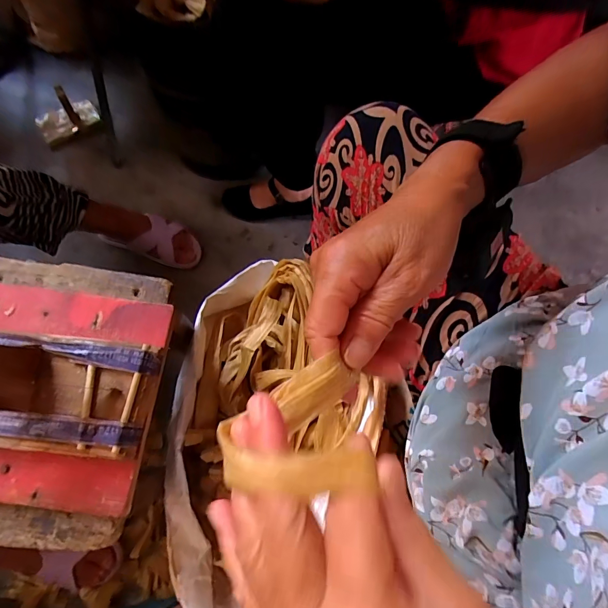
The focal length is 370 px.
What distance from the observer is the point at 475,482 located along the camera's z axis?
284 millimetres

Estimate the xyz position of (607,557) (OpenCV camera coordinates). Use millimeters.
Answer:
(164, 137, 201)

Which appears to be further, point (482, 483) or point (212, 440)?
point (212, 440)

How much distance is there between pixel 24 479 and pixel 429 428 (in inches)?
12.99

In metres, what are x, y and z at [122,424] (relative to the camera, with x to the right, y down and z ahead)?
(-0.134, 0.089, 0.276)

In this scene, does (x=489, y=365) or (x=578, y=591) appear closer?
(x=578, y=591)

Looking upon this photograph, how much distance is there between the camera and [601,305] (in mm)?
248

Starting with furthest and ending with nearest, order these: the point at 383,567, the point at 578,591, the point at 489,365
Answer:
the point at 489,365 → the point at 578,591 → the point at 383,567

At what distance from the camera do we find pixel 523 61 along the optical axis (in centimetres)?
52.2

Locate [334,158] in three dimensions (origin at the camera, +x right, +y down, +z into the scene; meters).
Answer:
(0.034, -0.159, 0.408)

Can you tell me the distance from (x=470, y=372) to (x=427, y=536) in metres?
0.211

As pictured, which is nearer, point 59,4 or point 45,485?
point 45,485

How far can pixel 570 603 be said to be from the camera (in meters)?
0.210

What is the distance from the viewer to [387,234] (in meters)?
0.191

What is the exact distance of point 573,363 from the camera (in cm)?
25.9

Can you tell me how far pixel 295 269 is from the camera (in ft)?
1.507

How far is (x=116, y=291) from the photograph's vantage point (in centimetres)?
34.3

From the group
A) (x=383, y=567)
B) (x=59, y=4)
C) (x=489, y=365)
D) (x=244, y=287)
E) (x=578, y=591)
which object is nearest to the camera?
(x=383, y=567)

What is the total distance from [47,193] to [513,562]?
2.325 feet

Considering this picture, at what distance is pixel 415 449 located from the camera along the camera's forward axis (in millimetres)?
333

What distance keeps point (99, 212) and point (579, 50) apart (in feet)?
2.353

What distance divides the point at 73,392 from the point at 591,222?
1.110 meters

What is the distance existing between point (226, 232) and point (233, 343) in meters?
0.404
